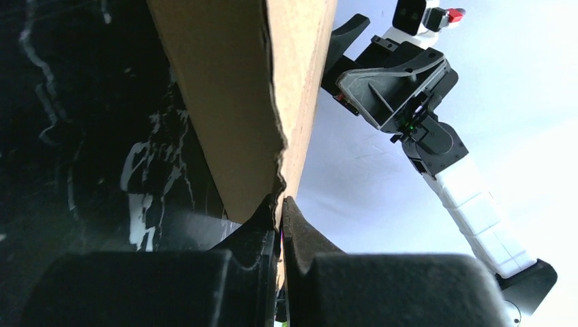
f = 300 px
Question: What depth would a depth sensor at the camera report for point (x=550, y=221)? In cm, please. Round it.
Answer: 66

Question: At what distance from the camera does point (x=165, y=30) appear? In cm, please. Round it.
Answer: 11

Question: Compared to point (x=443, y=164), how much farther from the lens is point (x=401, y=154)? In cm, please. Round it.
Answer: 26

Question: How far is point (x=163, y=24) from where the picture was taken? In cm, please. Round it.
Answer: 11

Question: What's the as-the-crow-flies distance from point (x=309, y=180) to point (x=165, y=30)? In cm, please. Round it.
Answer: 61

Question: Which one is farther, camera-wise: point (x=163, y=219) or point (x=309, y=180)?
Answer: point (x=309, y=180)

